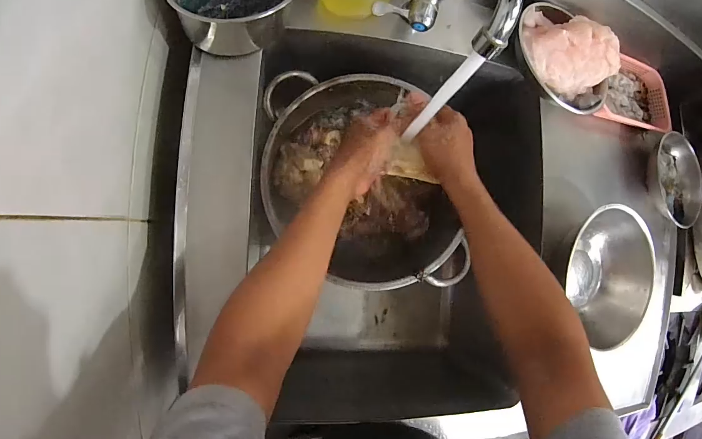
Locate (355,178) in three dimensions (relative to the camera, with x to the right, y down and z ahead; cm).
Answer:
(0.5, -4.7, 43.7)

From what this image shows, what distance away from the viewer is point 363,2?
0.450 meters

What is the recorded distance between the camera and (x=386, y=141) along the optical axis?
449 mm

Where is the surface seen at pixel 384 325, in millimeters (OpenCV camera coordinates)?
(72, 219, 773)

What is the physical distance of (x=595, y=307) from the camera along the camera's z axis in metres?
0.492

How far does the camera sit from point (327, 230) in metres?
0.408

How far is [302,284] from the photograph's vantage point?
0.376 metres

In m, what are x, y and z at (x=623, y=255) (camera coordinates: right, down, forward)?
(0.449, 0.040, 0.513)

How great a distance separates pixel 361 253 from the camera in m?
0.690

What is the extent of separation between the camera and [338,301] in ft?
2.522

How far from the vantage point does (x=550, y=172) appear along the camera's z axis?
0.528m

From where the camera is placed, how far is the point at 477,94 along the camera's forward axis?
0.705 metres
